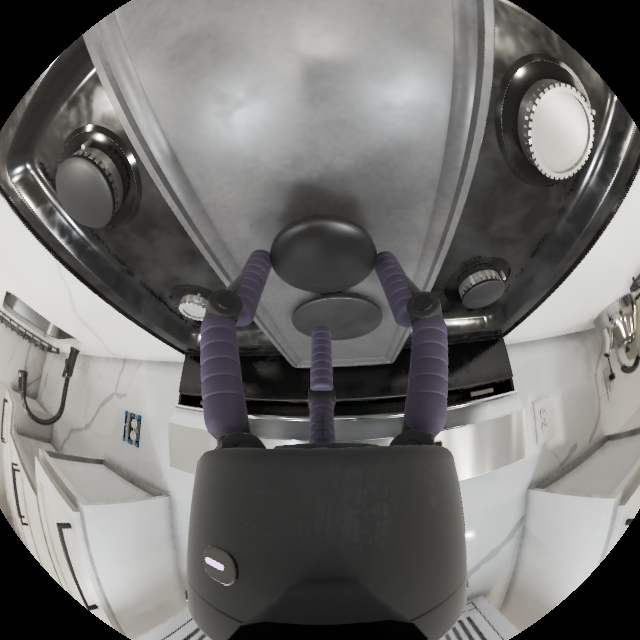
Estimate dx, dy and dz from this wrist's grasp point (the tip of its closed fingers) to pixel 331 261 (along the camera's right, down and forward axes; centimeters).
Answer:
(0.4, -1.7, -1.6)

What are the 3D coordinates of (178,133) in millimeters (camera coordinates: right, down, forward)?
(-75, -98, 72)

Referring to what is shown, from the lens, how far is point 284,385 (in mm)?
416

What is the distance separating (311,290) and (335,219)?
0.175ft

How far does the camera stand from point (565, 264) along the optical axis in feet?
0.557

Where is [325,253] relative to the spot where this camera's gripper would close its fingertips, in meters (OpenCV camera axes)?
(0.001, -0.019, -0.021)

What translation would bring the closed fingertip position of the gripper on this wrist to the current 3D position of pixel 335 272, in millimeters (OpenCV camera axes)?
(7, -12, -8)

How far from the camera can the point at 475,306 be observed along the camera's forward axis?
28.3 cm

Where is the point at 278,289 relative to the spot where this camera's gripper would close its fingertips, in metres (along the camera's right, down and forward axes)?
(-0.040, -0.015, 0.074)

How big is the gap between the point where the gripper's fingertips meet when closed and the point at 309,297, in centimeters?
8.7

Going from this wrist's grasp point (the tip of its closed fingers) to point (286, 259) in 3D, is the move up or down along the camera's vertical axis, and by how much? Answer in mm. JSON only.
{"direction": "up", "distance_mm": 18}

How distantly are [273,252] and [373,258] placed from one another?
5.2 centimetres

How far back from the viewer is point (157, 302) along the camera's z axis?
1.046ft

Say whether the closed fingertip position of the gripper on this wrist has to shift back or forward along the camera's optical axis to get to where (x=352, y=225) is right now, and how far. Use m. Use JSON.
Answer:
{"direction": "back", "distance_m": 0.034}

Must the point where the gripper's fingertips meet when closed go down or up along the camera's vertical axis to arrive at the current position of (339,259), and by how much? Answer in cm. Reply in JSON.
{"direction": "up", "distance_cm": 1.7}

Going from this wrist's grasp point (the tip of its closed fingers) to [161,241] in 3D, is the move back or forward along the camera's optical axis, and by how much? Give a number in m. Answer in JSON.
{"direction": "forward", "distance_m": 0.076}

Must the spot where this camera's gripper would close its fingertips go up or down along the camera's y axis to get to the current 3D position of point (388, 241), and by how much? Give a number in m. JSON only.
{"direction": "up", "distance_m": 0.043}

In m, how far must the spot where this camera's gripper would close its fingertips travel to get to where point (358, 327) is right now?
0.130

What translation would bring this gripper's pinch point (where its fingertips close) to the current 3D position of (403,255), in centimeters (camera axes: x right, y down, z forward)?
(6.3, -3.7, 3.2)

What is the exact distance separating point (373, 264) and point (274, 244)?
0.053m
